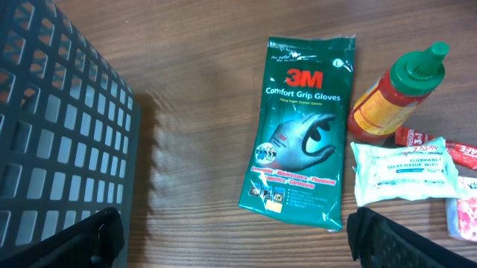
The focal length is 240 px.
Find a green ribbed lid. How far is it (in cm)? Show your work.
Pixel: (418, 71)
Opposite edges: (415, 52), (430, 91)
Span in the image = √((430 − 415)² + (91 − 52)²) = 42 px
Real span ≈ 3.8 cm
Distance from the camera = focal length × real span ÷ span in the image = 240 × 3.8 ÷ 42 = 21.7 cm
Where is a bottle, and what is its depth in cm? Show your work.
Pixel: (383, 108)
Opposite edges: (384, 74), (417, 106)
Span in the image = √((417 − 384)² + (106 − 74)²) = 46 px
Real span ≈ 4.6 cm
Distance from the camera = focal length × real span ÷ span in the image = 240 × 4.6 ÷ 46 = 24.0 cm
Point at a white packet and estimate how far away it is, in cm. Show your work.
Pixel: (411, 173)
Opposite edges: (407, 146), (411, 199)
Span in the image = √((411 − 407)² + (199 − 146)²) = 53 px
Real span ≈ 6.6 cm
Distance from the camera = focal length × real span ÷ span in the image = 240 × 6.6 ÷ 53 = 29.9 cm
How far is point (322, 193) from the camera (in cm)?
32.5
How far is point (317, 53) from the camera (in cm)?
38.9
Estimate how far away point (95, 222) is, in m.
0.08
